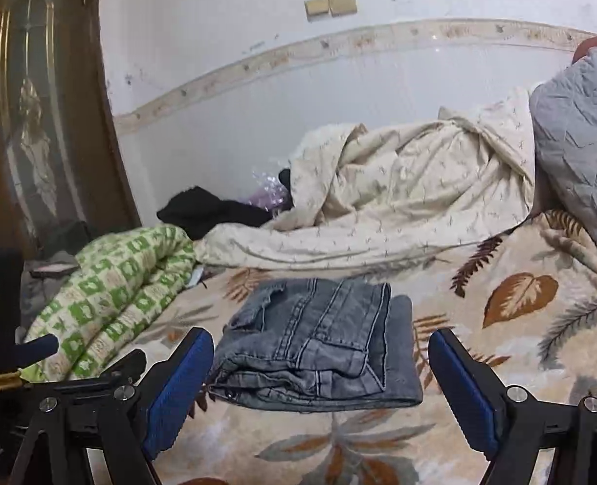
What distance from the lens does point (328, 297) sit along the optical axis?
0.381 m

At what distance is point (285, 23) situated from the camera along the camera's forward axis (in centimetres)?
81.5

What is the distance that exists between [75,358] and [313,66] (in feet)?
3.219

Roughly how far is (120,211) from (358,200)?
1.049 m

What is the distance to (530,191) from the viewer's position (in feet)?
1.563

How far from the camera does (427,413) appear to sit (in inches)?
9.48

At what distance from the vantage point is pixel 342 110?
0.890m

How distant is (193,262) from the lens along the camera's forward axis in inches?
25.83

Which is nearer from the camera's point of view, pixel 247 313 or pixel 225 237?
pixel 247 313

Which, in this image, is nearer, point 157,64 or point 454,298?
point 454,298

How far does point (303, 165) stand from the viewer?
65.8 centimetres

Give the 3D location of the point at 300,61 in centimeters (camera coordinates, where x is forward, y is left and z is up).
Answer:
(86.0, 0.2, 59.4)

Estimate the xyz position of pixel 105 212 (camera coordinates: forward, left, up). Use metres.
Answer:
(1.090, 0.829, 0.131)

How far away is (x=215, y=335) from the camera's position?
437mm

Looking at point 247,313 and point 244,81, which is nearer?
point 247,313

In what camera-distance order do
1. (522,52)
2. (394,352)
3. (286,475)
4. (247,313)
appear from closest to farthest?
1. (286,475)
2. (394,352)
3. (247,313)
4. (522,52)

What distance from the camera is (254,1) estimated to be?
0.802 meters

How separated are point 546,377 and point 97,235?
1.402m

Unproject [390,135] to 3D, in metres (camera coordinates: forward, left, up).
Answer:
(0.646, -0.211, 0.250)

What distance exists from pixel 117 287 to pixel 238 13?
98.4 cm

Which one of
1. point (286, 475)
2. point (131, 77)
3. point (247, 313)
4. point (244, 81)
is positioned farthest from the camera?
point (131, 77)

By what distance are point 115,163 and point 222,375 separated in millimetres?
1207

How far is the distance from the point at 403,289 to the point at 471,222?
23.8 cm
